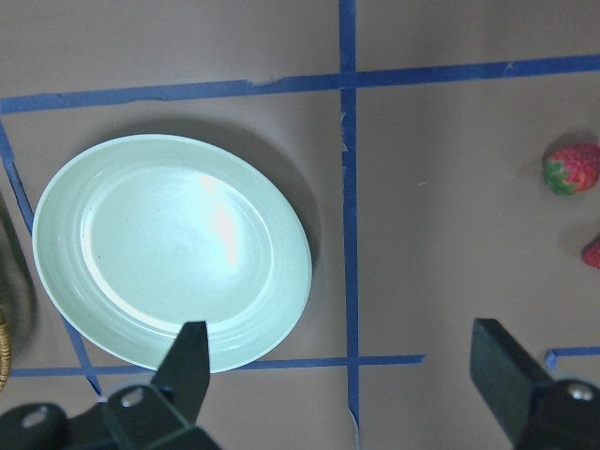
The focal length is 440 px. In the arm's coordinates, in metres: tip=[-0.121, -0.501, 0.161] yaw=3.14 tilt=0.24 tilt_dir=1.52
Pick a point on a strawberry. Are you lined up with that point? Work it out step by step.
Strawberry: pixel (572, 169)
Going straight down, the gripper lands at: (330, 179)
Gap right in the image ≈ 0.151 m
Gap up in the image ≈ 0.013 m
Image right, in the arm's axes = (cos(yaw), sin(yaw)) = (cos(3.14), sin(3.14)) = (-1.000, 0.002)
Image up, in the arm's axes = (-sin(yaw), cos(yaw)) = (-0.002, -1.000)
Move = gap right * image right + gap up * image up = 0.151 * (-1.000, 0.002) + 0.013 * (-0.002, -1.000) = (-0.151, -0.013) m
Goal = tip + move = (-0.121, -0.501) + (-0.151, -0.013) = (-0.272, -0.514) m
Length of the move = sqrt((-0.151)^2 + (-0.013)^2) = 0.152 m
Lined up (within 0.02 m)? 0.152 >= 0.02, so no
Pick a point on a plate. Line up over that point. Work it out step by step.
Plate: pixel (161, 232)
Going straight down, the gripper lands at: (330, 179)
Gap right in the image ≈ -0.123 m
Gap up in the image ≈ -0.036 m
Image right, in the arm's axes = (cos(yaw), sin(yaw)) = (cos(3.14), sin(3.14)) = (-1.000, 0.002)
Image up, in the arm's axes = (-sin(yaw), cos(yaw)) = (-0.002, -1.000)
Move = gap right * image right + gap up * image up = -0.123 * (-1.000, 0.002) + (-0.036) * (-0.002, -1.000) = (0.123, 0.036) m
Goal = tip + move = (-0.121, -0.501) + (0.123, 0.036) = (0.002, -0.465) m
Length of the move = sqrt(0.123^2 + 0.036^2) = 0.128 m
Lined up to begin with (within 0.02 m)? 0.128 >= 0.02, so no
